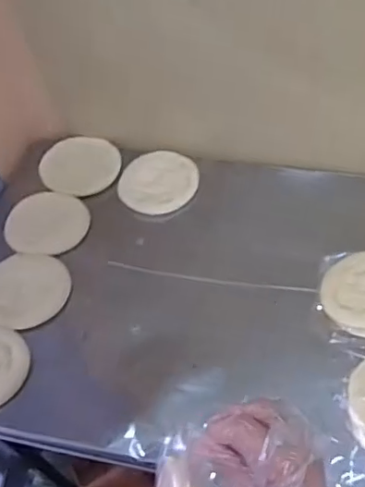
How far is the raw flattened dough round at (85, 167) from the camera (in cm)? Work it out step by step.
Edges: (38, 166), (121, 166)
Actual span: about 16.6 cm
Apparent span = 121 - 38 = 83 px
Focal length: about 560 px
Depth = focal length * actual span / apparent span = 560 * 16.6 / 83 = 112.0 cm
